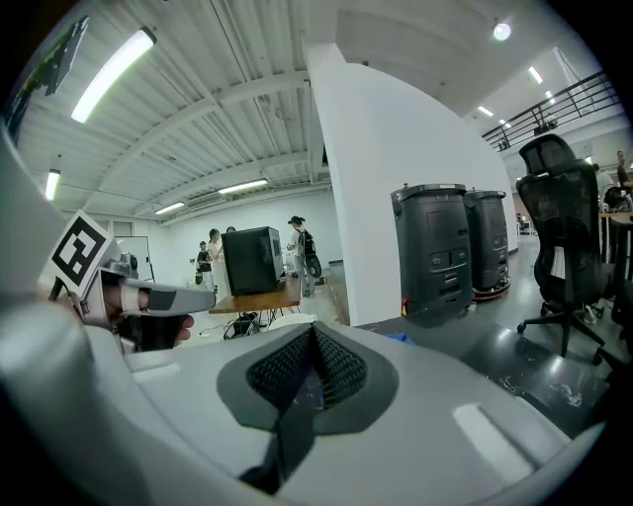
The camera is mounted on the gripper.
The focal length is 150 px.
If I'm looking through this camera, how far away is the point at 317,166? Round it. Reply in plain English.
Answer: Approximately 10ft.
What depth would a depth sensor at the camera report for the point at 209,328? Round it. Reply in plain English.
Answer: 6ft or so.
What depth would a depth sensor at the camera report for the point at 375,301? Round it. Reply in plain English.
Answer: I'd say 2ft.
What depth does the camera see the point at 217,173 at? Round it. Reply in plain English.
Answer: It's 9ft away.
